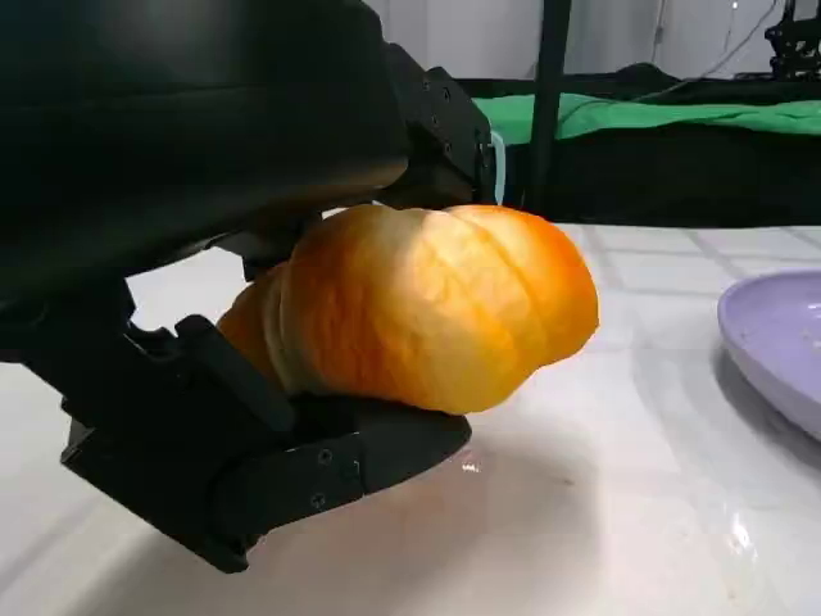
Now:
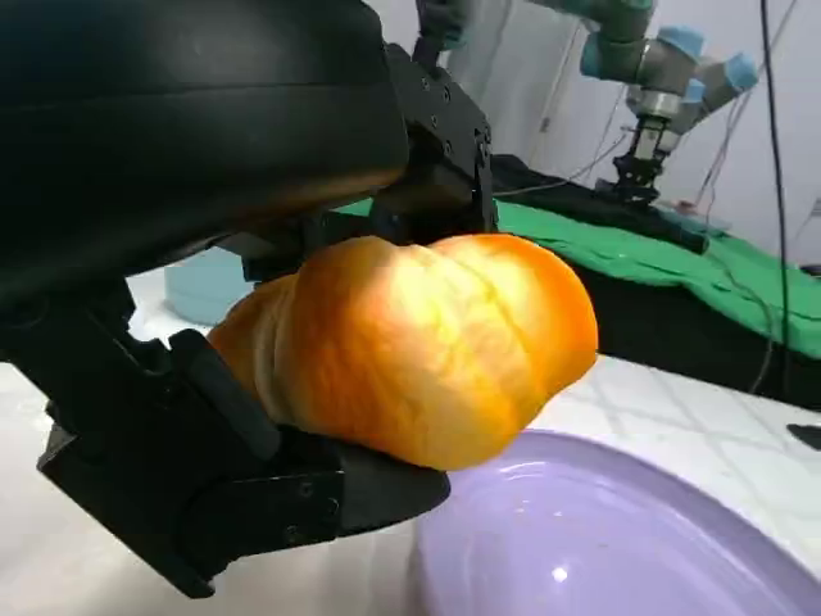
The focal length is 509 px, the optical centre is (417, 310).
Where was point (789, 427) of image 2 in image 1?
out of view
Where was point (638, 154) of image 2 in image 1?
[797, 17]
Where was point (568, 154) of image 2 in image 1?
[692, 58]
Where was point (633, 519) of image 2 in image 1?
out of view
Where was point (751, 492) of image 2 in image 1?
out of view
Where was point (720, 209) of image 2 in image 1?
out of view
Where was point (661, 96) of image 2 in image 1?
out of view
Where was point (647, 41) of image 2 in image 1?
out of view
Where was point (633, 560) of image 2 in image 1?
out of view
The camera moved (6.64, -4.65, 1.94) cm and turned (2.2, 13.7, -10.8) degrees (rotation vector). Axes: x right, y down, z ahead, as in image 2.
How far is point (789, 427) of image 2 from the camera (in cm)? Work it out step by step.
Same point in image 1: out of view, so can't triangulate
Depth ~ 47.1 cm
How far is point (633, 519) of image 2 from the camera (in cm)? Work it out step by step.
Same point in image 1: out of view, so can't triangulate
Depth ~ 27.0 cm
